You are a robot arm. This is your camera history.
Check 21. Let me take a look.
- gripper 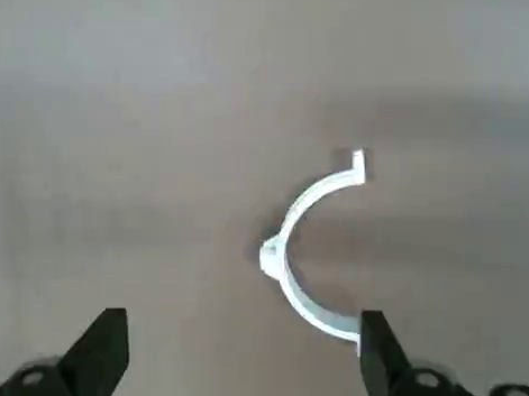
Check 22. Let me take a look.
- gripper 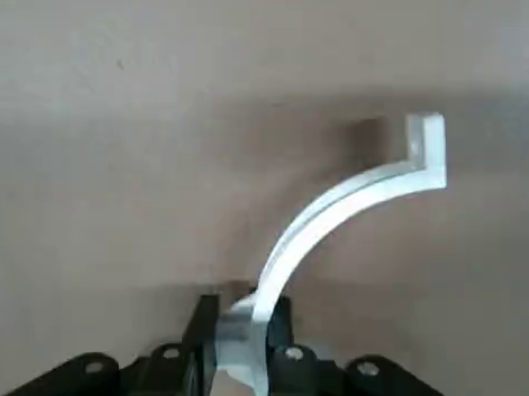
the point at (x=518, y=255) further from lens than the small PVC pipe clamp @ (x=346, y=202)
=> Yep.
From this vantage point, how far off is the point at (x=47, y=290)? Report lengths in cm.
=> 18.5 centimetres.
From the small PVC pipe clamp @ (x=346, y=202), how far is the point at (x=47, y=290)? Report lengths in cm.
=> 13.3 centimetres.
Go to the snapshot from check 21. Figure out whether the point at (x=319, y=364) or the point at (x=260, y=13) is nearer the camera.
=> The point at (x=260, y=13).
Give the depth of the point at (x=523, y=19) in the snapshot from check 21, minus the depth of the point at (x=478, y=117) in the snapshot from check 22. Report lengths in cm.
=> 11.1 centimetres.
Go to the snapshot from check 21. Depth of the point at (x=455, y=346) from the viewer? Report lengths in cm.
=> 32.7 centimetres.
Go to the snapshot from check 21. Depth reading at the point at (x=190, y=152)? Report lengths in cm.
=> 30.9 centimetres.
